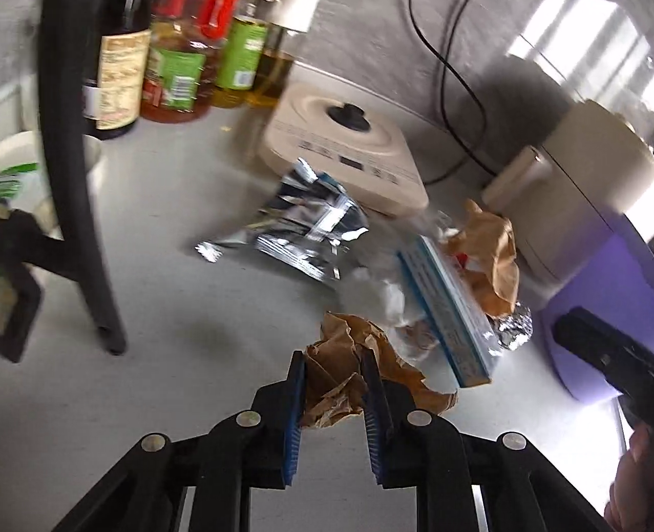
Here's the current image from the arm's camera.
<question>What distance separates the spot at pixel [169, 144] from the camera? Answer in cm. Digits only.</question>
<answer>24.5</answer>
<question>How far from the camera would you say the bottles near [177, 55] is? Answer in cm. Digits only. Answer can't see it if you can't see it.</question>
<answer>21.1</answer>
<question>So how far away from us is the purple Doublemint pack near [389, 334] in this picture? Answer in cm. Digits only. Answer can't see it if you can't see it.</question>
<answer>can't see it</answer>
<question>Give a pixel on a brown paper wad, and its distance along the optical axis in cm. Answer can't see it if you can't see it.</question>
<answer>[352, 362], 12.5 centimeters</answer>
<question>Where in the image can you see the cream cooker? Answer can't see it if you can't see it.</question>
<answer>[346, 147]</answer>
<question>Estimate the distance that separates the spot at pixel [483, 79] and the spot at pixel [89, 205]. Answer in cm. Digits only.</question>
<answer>50.7</answer>
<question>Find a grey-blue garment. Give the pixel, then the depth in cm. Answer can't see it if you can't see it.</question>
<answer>can't see it</answer>
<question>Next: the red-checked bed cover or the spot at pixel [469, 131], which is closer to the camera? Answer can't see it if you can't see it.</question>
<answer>can't see it</answer>
